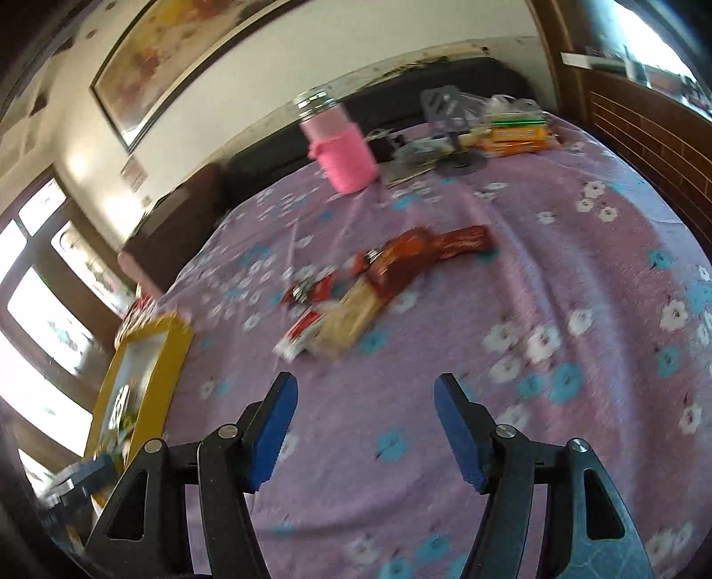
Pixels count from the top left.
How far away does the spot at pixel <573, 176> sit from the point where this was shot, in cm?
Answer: I'd estimate 21.1 cm.
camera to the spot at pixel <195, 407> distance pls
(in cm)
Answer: Depth: 25.5 cm.
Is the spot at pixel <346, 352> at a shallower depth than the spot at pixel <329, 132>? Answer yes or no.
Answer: Yes.
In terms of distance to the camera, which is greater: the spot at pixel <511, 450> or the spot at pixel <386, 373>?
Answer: Farther: the spot at pixel <386, 373>
